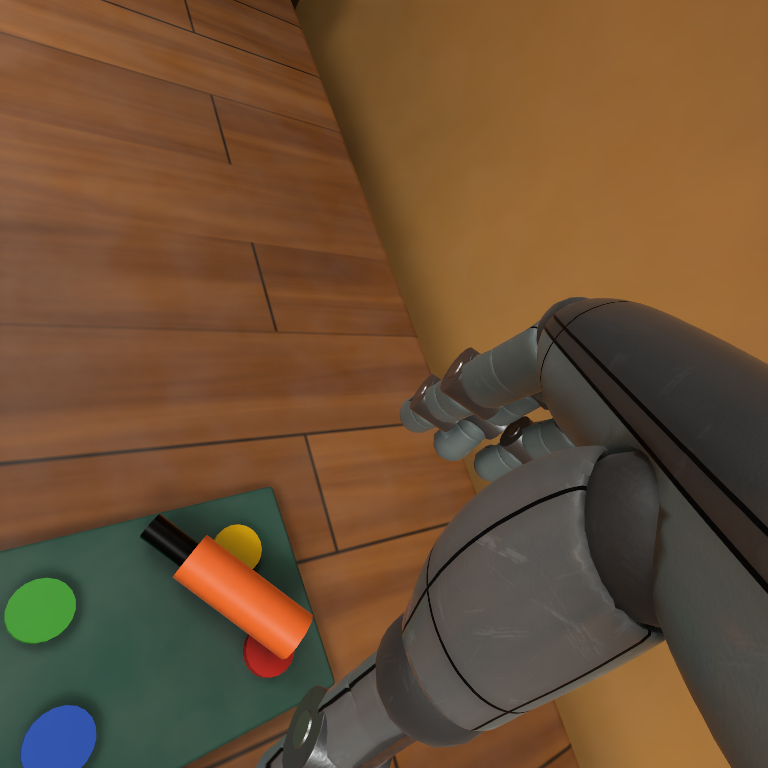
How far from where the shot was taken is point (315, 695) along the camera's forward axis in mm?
138

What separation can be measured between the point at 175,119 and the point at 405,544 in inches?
16.60

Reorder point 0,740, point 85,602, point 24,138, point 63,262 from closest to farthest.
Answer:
1. point 0,740
2. point 85,602
3. point 63,262
4. point 24,138

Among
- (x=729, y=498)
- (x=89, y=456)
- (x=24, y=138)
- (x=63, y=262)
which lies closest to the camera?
(x=729, y=498)

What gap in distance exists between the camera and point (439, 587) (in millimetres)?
98

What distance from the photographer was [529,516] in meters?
0.087

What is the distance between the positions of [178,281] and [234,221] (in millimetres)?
91

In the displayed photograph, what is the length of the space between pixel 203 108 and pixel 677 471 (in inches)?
22.48

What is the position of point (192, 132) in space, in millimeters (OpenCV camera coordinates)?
(-174, -229, 507)

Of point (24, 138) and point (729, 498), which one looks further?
point (24, 138)

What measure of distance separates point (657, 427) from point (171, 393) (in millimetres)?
347

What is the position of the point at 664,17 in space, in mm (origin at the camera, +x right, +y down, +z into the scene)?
(278, -363, 553)

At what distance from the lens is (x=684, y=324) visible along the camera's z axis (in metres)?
0.108

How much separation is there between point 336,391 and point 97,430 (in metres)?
0.181

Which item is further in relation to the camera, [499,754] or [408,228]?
[408,228]

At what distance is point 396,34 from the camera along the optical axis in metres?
0.876

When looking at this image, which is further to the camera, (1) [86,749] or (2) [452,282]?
(2) [452,282]

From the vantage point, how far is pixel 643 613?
0.265 ft

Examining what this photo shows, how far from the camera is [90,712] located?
270 millimetres

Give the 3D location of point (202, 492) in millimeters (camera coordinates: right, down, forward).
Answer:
(-116, 70, 358)

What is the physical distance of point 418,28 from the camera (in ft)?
2.740

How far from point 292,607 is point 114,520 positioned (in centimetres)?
11.5

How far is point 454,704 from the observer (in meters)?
0.100
